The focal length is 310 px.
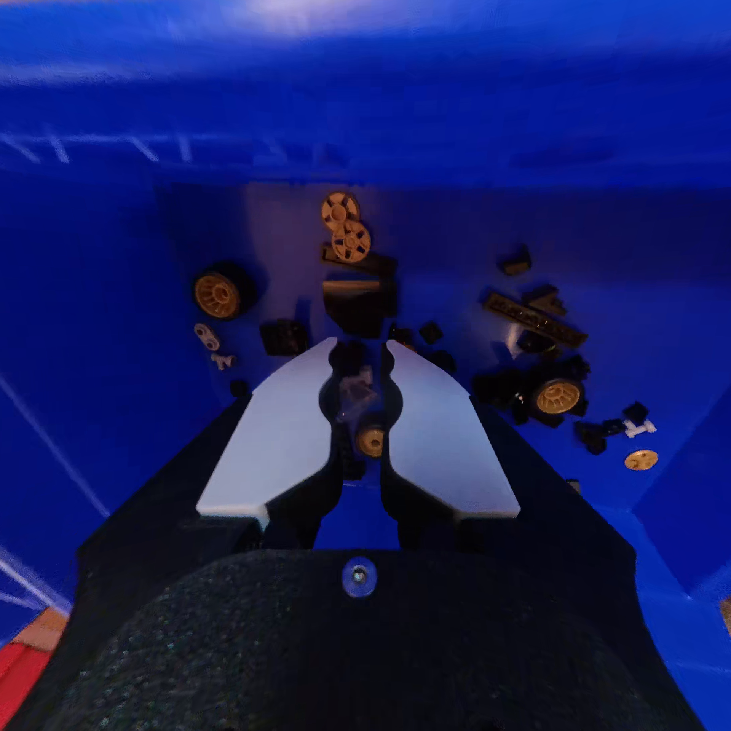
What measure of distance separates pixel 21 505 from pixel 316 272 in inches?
5.05

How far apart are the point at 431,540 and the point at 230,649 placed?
35 mm

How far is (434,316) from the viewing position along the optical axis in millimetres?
144

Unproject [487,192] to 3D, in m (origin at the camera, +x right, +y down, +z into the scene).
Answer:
(0.046, -0.065, 0.115)

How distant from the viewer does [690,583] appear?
0.530 feet

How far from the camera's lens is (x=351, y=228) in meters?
0.12

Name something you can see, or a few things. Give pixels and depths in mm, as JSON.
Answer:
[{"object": "loose gold disc", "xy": [640, 460], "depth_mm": 174}, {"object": "gold hub", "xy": [371, 441], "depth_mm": 167}, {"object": "long dark plate", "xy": [534, 320], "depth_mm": 135}, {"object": "blue bin", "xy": [118, 276], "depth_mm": 118}]

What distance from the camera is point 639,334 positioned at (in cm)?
13.7

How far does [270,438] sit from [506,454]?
0.194 ft

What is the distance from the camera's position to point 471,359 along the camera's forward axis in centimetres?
15.4

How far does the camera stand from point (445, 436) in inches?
3.16

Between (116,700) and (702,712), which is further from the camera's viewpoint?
(702,712)

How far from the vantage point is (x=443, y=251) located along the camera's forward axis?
5.05 inches

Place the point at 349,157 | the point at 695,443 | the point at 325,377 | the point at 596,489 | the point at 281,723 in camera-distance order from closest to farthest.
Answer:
the point at 281,723, the point at 349,157, the point at 325,377, the point at 695,443, the point at 596,489

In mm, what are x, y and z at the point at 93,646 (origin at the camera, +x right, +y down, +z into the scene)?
(-39, 41, 44)

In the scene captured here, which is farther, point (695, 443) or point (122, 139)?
point (695, 443)

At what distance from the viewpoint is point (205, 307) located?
13.6 centimetres

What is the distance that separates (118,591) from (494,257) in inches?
5.76
